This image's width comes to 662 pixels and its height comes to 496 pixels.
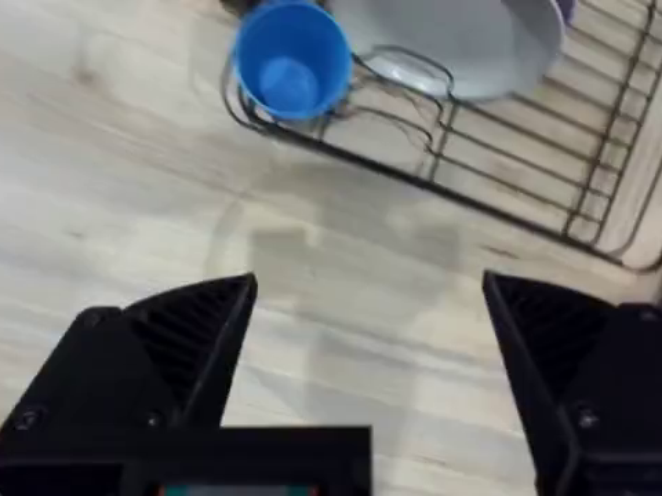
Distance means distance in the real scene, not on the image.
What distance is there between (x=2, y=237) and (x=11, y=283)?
0.039m

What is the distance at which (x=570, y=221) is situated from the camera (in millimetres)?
508

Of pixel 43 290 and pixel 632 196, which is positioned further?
pixel 632 196

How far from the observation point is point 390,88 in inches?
18.37

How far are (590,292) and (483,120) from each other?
0.714ft

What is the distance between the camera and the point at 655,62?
50.3 centimetres

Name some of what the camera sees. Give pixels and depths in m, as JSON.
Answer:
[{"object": "cup", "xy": [291, 62], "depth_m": 0.426}, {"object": "bare table", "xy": [80, 164], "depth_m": 0.437}]

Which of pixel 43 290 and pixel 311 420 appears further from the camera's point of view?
pixel 311 420

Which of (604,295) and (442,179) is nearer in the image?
(442,179)

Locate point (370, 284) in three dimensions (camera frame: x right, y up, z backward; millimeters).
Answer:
(38, -35, -487)

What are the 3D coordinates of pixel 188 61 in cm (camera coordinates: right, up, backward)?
(-12.2, 16.0, -43.9)

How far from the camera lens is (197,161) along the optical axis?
450mm

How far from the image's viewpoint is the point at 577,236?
514 mm

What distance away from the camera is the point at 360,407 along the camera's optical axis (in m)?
0.500

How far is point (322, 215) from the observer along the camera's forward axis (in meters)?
0.472

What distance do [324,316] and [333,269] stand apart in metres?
0.046

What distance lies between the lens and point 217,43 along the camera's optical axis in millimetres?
440

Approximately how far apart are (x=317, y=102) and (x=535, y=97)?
0.225 meters
